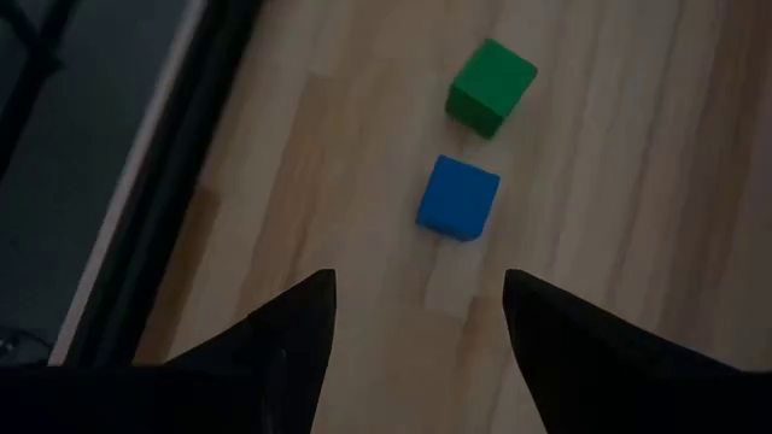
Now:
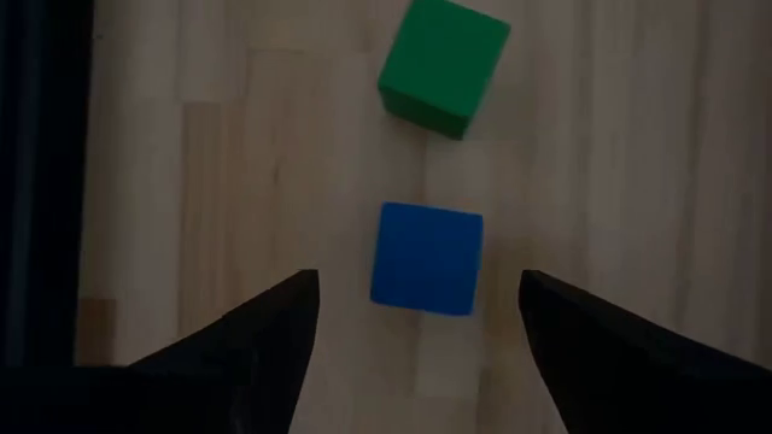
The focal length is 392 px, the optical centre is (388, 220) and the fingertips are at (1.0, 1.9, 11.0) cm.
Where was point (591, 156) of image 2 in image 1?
[575, 163]
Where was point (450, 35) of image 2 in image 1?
[501, 67]
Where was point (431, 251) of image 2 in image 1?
[463, 190]
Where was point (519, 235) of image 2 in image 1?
[518, 204]
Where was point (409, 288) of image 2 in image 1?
[444, 210]
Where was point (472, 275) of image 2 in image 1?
[487, 208]
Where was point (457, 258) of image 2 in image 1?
[479, 196]
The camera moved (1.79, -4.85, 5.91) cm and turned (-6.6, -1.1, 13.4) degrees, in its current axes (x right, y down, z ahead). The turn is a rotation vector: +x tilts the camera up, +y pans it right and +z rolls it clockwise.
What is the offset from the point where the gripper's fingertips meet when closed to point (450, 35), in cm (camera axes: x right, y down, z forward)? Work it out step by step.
In image 1: (501, 67)
Lens distortion: small
With the camera's turn undone = (501, 67) rotated by (6.6, 1.1, -13.4) degrees = (469, -13)
Disparity in y = -13 - 35 = -48 px
Pixels from centre = -13 - 220 = -233 px
Depth = (focal length * move down - pixels from centre * move ahead) / disparity = (392 * (-4.85) - (-233) * 5.91) / (-48) = (-1901.2 - (-1377.03)) / (-48) = -524.17 / (-48) = 10.9 cm
Right of the camera = (x - centre x) * depth / focal length = (450 - 388) * 10.9 / 392 = 1.7 cm
Down from the camera = (y - centre y) * depth / focal length = (35 - 220) * 10.9 / 392 = -5.1 cm
Offset = (right, down, depth) - fingertips = (1.7, -5.1, 10.9) - (1.0, 1.9, 11.0) = (0.7, -7.0, -0.1) cm
If I closed now, would that point be between the fingertips? no
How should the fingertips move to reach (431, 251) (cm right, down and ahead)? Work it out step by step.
In image 1: (463, 190)
Lens distortion: small
With the camera's turn undone = (463, 190) rotated by (6.6, 1.1, -13.4) degrees = (458, 126)
Disparity in y = 126 - 251 = -125 px
Pixels from centre = 126 - 220 = -94 px
Depth = (focal length * move down - pixels from centre * move ahead) / disparity = (392 * (-4.85) - (-94) * 5.91) / (-125) = (-1901.2 - (-555.54)) / (-125) = -1345.66 / (-125) = 10.8 cm
Right of the camera = (x - centre x) * depth / focal length = (431 - 388) * 10.8 / 392 = 1.2 cm
Down from the camera = (y - centre y) * depth / focal length = (251 - 220) * 10.8 / 392 = 0.9 cm
Offset = (right, down, depth) - fingertips = (1.2, 0.9, 10.8) - (1.0, 1.9, 11.0) = (0.2, -1.0, -0.2) cm
If I closed now, would that point be between the fingertips? maybe
